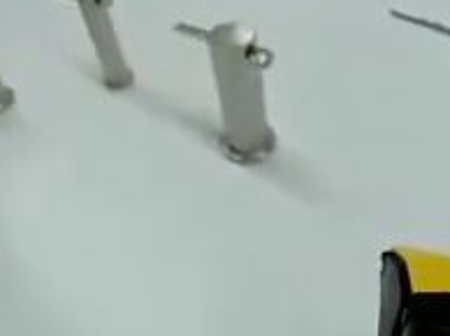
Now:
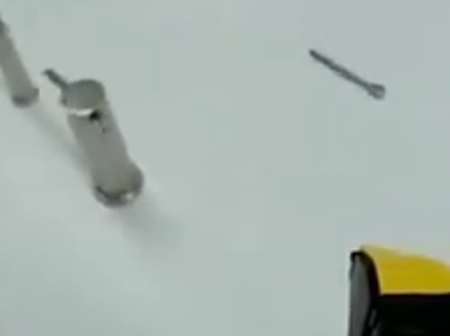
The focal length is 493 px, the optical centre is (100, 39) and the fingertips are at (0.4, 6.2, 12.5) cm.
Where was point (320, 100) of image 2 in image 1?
[411, 50]
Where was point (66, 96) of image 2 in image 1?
[211, 39]
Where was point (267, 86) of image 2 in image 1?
[361, 43]
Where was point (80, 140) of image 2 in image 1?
[222, 89]
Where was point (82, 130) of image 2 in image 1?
[229, 75]
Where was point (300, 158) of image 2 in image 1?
[411, 98]
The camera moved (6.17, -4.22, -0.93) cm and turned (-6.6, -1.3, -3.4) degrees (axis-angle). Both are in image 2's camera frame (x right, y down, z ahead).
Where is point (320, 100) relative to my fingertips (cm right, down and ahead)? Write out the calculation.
Match in image 1: (411, 50)
Lens distortion: too large to triangulate
Depth ≈ 23.6 cm
Right of the camera ≈ 11.4 cm
Down from the camera ≈ 3.2 cm
Offset = (right, down, depth) - fingertips = (11.4, 3.2, 23.6) - (0.4, 6.2, 12.5) = (11.0, -3.0, 11.1) cm
Between the fingers? no
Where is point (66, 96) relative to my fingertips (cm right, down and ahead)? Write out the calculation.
Match in image 1: (211, 39)
Lens distortion: small
Without the rotation = (211, 39) rotated by (6.6, 1.3, 3.4) degrees = (225, -11)
Parallax in x = 225 - 66 = 159 px
Pixels from centre = 225 - 100 = 125 px
Depth = (focal length × move right - pixels from centre × move ahead) / parallax = (493 × 6.17 - 125 × (-0.93)) / 159 = (3041.81 - (-116.25)) / 159 = 3158.06 / 159 = 19.9 cm
Right of the camera = (x - centre x) × depth / focal length = (66 - 100) × 19.9 / 493 = -1.4 cm
Down from the camera = (y - centre y) × depth / focal length = (96 - 39) × 19.9 / 493 = 2.3 cm
Offset = (right, down, depth) - fingertips = (-1.4, 2.3, 19.9) - (0.4, 6.2, 12.5) = (-1.8, -3.9, 7.4) cm
Between the fingers? no
